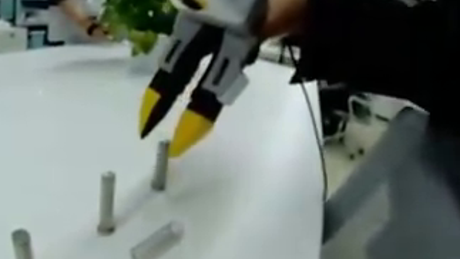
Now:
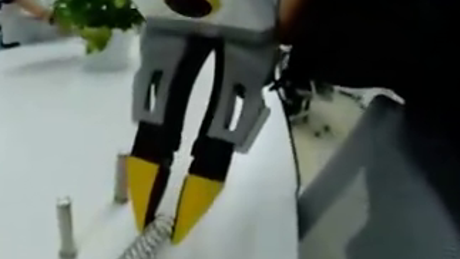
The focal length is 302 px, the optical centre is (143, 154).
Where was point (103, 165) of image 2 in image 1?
[141, 155]
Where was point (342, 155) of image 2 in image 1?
[367, 164]
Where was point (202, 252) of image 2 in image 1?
[231, 242]
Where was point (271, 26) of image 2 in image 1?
moved
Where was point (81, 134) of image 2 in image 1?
[123, 128]
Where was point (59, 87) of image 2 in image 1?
[103, 85]
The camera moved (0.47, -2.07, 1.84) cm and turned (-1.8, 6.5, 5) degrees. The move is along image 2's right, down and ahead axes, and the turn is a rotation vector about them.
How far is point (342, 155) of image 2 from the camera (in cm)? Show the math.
Same point in image 1: (367, 164)
Lens distortion: too large to triangulate
Estimated depth ≈ 29.1 cm
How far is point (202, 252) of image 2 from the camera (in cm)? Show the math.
Same point in image 1: (231, 242)
Lens distortion: too large to triangulate
Estimated depth ≈ 25.8 cm
